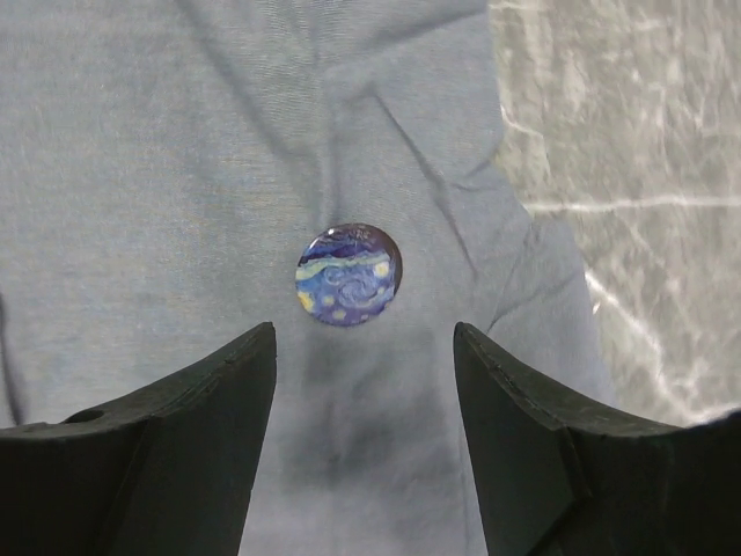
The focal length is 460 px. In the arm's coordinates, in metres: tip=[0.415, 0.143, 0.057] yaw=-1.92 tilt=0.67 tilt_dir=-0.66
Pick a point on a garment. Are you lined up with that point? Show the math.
Garment: pixel (186, 138)
Going straight down, the gripper lands at: (343, 296)
Offset right in the picture ≈ -0.056 m
Offset up in the picture ≈ 0.063 m
Picture right, in the arm's axes = (cos(yaw), sin(yaw)) = (cos(-1.92), sin(-1.92)) = (-0.342, -0.940)
Picture up, in the arm's axes = (-sin(yaw), cos(yaw)) = (0.940, -0.342)
Move = offset right × picture right + offset up × picture up = -0.056 × (-0.342, -0.940) + 0.063 × (0.940, -0.342) = (0.078, 0.031) m
Target = tip + move = (0.415, 0.143) + (0.078, 0.031) = (0.493, 0.174) m
Length of the move = √(0.078² + 0.031²) = 0.084 m
Lined up (within 0.02 m)? 0.084 ≥ 0.02, so no
